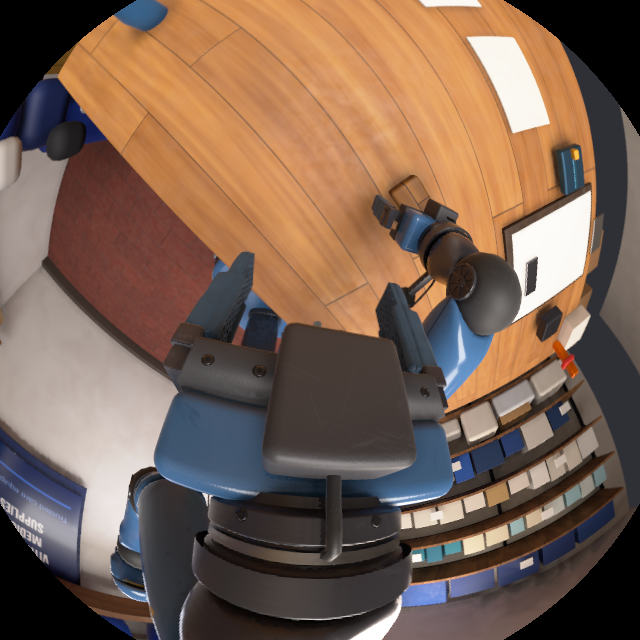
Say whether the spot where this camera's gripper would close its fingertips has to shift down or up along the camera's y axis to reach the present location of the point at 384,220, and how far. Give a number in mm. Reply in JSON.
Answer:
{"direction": "up", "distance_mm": 105}

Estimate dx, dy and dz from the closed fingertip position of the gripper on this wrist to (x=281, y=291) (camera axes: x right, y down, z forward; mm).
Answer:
(-83, -35, 317)

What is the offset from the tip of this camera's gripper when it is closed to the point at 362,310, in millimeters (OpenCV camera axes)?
(100, 4, 359)

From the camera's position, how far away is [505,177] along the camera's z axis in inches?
10.92

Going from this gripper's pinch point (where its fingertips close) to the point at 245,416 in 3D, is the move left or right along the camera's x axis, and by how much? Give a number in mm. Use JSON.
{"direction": "left", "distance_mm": 20}

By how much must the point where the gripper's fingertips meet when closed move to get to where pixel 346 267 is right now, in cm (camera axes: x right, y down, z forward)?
(5.4, -7.9, 28.2)

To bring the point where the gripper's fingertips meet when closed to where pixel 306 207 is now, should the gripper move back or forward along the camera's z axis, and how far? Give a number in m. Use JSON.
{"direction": "forward", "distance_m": 0.197}

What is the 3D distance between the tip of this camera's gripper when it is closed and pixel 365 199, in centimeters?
27.5

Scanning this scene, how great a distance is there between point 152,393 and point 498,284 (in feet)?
8.258

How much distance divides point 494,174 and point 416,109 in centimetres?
20.7

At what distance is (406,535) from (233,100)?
12.767 feet

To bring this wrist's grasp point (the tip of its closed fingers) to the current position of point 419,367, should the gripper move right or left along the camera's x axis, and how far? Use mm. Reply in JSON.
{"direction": "right", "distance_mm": 48}

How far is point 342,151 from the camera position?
286 mm

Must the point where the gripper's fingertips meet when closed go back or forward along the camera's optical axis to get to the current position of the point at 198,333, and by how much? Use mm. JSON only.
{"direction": "back", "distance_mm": 74}

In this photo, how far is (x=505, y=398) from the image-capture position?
1.835 meters

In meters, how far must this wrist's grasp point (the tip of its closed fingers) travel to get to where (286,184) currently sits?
0.267

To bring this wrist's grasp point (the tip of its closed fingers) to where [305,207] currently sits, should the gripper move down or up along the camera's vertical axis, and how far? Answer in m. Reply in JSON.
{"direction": "up", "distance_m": 0.169}

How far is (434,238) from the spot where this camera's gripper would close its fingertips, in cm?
14.3

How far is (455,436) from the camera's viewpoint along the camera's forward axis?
2163 mm

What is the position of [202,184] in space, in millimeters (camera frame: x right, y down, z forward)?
(-209, -241, 306)
